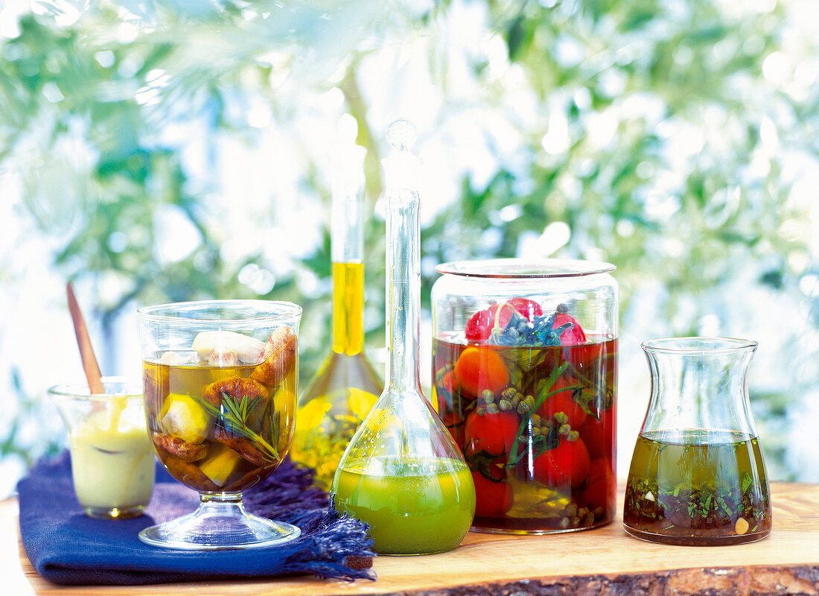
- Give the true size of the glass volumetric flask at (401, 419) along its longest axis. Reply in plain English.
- Judging from the image, the glass volumetric flask at (401, 419) is about 10.8 in long.
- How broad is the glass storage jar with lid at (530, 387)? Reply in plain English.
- Measured across, the glass storage jar with lid at (530, 387) comes to 4.7 in.
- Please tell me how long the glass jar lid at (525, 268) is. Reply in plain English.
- The estimate for the length of the glass jar lid at (525, 268) is 4.9 in.
